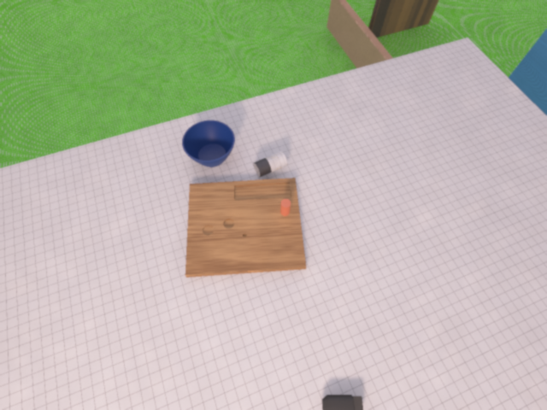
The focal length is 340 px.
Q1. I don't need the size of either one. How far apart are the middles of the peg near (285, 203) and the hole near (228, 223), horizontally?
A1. Approximately 8.7 centimeters.

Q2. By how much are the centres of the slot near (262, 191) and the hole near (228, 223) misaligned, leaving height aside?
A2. Approximately 7.6 centimeters.

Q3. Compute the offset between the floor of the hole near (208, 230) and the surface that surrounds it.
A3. Approximately 0.3 centimeters.

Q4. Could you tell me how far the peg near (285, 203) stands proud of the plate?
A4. Approximately 2.8 centimeters.

